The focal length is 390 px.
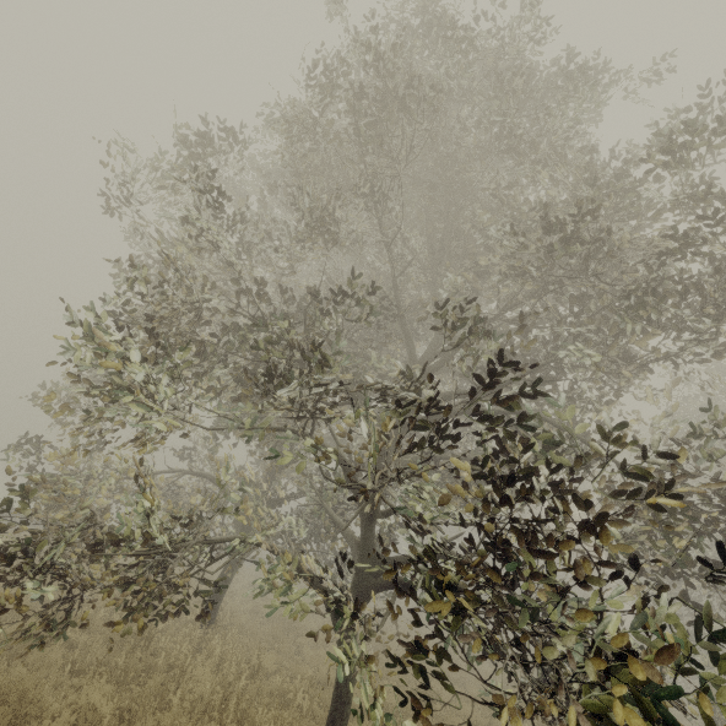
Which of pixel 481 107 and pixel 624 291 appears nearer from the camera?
pixel 624 291

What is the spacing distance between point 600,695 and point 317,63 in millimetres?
9382

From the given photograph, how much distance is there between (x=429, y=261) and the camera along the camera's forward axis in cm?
1058

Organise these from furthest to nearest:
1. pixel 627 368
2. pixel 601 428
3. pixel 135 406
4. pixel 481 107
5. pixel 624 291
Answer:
pixel 481 107
pixel 627 368
pixel 624 291
pixel 135 406
pixel 601 428

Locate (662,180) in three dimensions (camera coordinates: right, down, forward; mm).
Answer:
(5521, -3368, 7170)

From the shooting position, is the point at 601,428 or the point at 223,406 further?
the point at 223,406

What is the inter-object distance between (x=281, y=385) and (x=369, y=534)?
3613 millimetres

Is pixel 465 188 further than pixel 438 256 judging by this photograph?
No

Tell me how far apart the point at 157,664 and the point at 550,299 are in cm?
1267

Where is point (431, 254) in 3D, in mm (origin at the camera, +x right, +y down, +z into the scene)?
(1714, -2757, 9840)

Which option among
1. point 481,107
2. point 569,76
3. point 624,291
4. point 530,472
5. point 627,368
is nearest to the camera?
point 530,472

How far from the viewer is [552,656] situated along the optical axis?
274 cm

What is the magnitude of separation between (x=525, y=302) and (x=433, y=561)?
5400mm

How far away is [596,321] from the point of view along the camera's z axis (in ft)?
20.6

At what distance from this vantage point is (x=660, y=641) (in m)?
2.79

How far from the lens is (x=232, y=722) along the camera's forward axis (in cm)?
653

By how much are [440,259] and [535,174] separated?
278cm

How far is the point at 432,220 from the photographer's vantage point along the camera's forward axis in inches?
417

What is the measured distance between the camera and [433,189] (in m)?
9.64

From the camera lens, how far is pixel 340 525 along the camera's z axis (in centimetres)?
842

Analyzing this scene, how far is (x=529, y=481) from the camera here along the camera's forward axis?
4.02 metres

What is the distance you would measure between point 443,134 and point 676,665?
9.57 m

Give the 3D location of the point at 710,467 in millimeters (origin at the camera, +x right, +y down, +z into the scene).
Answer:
(3967, 1188, 4545)
